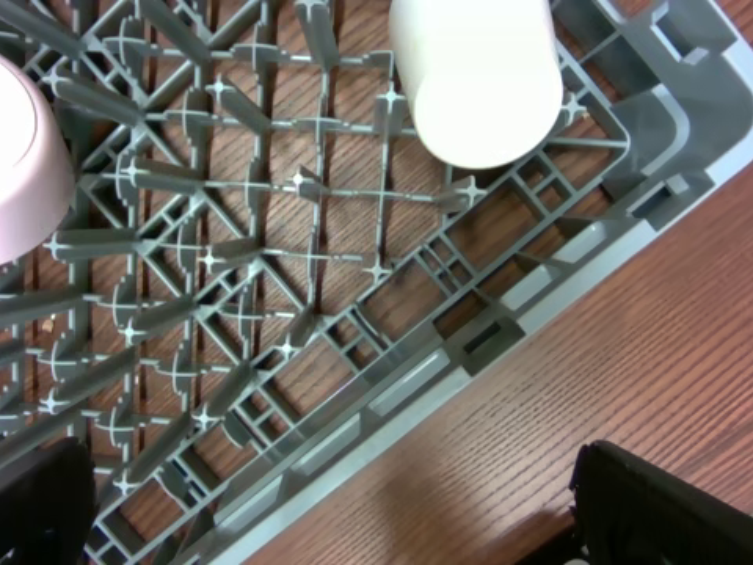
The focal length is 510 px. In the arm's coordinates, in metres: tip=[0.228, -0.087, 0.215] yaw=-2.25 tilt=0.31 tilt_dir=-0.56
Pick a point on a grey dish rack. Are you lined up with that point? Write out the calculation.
Grey dish rack: at (672, 99)
Going straight down, the gripper lands at: (349, 295)
Offset right in the image ≈ 0.150 m
Offset up in the image ≈ 0.102 m
Image right, in the arm's axes = (cos(yaw), sin(yaw)) = (cos(-2.25), sin(-2.25)) = (-0.628, -0.778)
Image up, in the arm's axes = (-sin(yaw), cos(yaw)) = (0.778, -0.628)
Move = offset right * image right + offset up * image up = 0.150 * (-0.628, -0.778) + 0.102 * (0.778, -0.628) = (-0.015, -0.181) m
New position = tip + move = (0.228, -0.087) + (-0.015, -0.181) = (0.213, -0.268) m
Distance to move = sqrt((-0.015)^2 + (-0.181)^2) = 0.182 m
Lined up (within 0.02 m)? 0.182 >= 0.02, so no
